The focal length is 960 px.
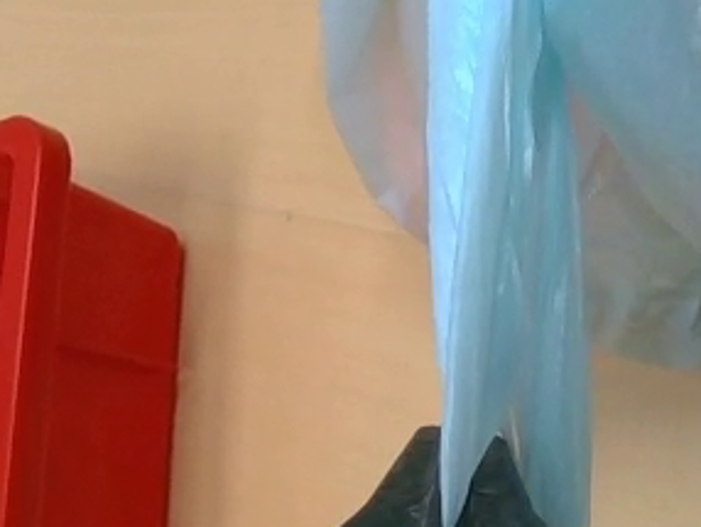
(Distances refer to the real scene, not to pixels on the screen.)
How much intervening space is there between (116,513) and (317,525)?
70 millimetres

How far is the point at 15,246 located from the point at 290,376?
0.316ft

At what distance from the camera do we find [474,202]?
122mm

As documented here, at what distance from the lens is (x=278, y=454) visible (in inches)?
13.17

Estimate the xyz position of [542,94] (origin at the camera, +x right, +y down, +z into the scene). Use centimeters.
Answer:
(2.8, -2.4, 13.7)

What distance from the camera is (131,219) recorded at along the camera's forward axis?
0.368m

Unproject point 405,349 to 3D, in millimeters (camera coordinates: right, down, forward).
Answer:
(18, 28, 313)

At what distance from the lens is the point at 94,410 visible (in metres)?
0.333

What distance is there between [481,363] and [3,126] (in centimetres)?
26.4

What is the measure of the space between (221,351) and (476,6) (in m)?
0.252

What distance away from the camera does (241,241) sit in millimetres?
374

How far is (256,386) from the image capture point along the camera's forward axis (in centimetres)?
35.0

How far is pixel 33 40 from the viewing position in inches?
19.81

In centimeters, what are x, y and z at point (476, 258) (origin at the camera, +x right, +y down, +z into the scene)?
(1.6, -0.1, 12.1)

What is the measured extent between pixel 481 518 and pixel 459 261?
0.112 feet

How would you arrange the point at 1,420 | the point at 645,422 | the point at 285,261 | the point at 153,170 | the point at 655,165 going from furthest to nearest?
the point at 153,170
the point at 285,261
the point at 1,420
the point at 645,422
the point at 655,165

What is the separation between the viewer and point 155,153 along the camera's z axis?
1.379ft

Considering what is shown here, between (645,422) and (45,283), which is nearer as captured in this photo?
(645,422)

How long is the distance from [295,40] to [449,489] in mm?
299

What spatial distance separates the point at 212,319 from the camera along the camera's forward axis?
0.372 meters

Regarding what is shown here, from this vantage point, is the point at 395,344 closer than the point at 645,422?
No

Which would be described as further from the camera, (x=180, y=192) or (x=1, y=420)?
(x=180, y=192)

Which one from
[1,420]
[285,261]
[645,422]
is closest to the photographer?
[645,422]
